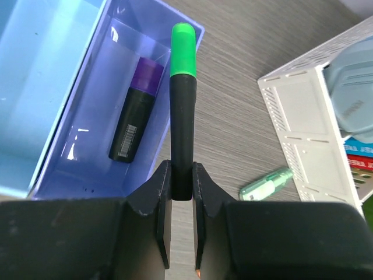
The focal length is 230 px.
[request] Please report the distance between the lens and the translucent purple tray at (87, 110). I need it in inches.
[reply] about 8.8 in
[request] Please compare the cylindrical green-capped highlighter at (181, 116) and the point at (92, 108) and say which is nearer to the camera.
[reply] the cylindrical green-capped highlighter at (181, 116)
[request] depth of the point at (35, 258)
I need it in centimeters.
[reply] about 2.9 cm
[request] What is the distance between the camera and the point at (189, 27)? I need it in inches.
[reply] about 5.6 in
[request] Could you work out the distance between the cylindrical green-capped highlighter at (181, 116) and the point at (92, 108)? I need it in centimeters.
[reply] about 13.1 cm
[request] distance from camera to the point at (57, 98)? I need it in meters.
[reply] about 0.212 m
